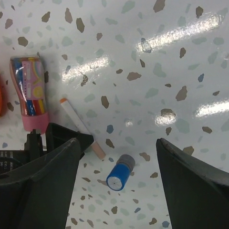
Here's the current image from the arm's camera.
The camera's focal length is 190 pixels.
fingertip distance (the cylinder at (x=120, y=174)): 13.3 centimetres
